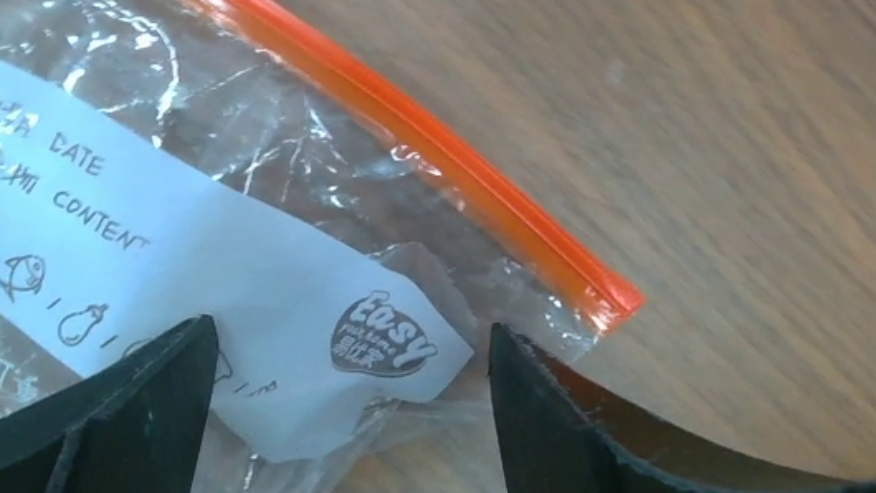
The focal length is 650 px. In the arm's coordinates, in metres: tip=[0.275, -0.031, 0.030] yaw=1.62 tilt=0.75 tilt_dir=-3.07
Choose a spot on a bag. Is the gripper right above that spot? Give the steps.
Bag: at (177, 212)
Where the gripper would land: (350, 340)
Offset right in the image ≈ -0.037 m
Offset up in the image ≈ 0.029 m
Image right, in the arm's axes = (cos(yaw), sin(yaw)) = (cos(1.62), sin(1.62)) = (-0.049, 0.999)
Image up, in the arm's axes = (-sin(yaw), cos(yaw)) = (-0.999, -0.049)
Move = offset right * image right + offset up * image up = -0.037 * (-0.049, 0.999) + 0.029 * (-0.999, -0.049) = (-0.027, -0.038) m
New position = tip + move = (0.275, -0.031) + (-0.027, -0.038) = (0.248, -0.069) m
Length of the move = sqrt((-0.027)^2 + (-0.038)^2) = 0.047 m
Lined up (within 0.02 m)? 0.047 >= 0.02, so no
